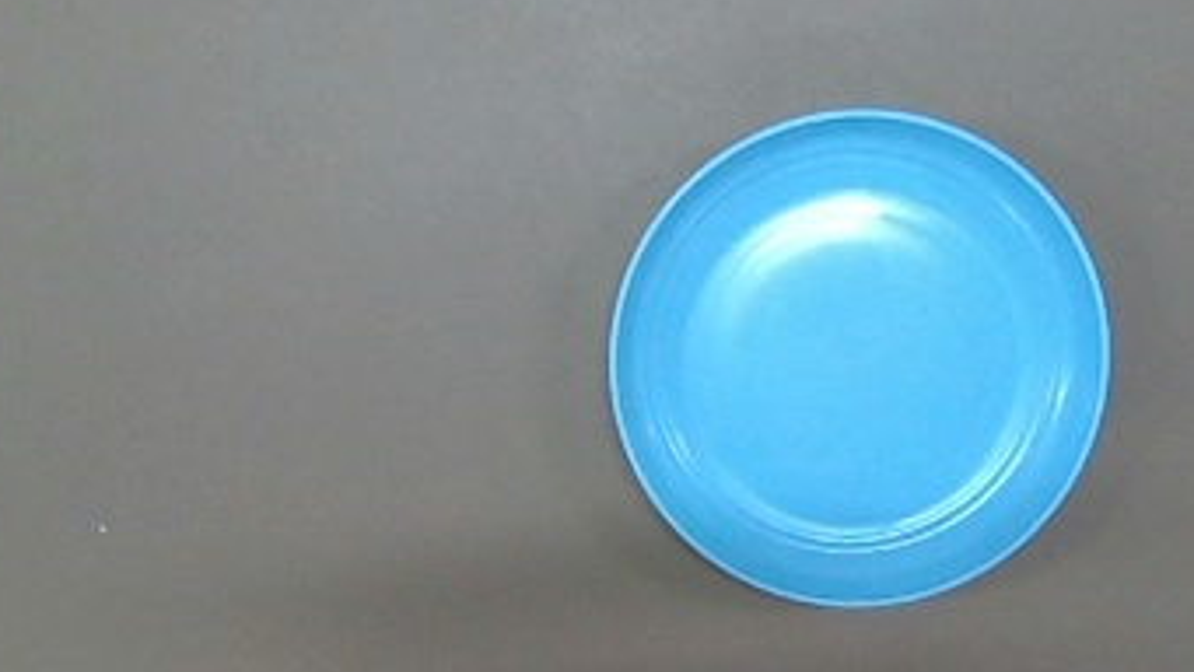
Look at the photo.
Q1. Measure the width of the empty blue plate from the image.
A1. 19.8 cm, roughly.

